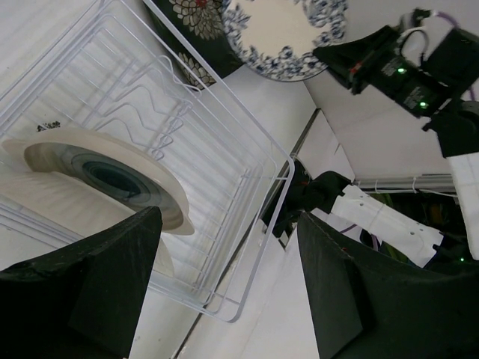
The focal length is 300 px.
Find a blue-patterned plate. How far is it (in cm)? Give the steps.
Pixel: (273, 35)
Endpoints: (228, 40), (343, 40)
Size in pixels = 343 - 228 = 115 px
Physical size ~ 20.0 cm
Distance from the camera = focal length * physical size / size in pixels = 300 * 20.0 / 115 = 52.2 cm
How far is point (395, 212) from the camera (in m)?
0.56
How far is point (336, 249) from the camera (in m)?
0.09
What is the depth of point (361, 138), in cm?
85.2
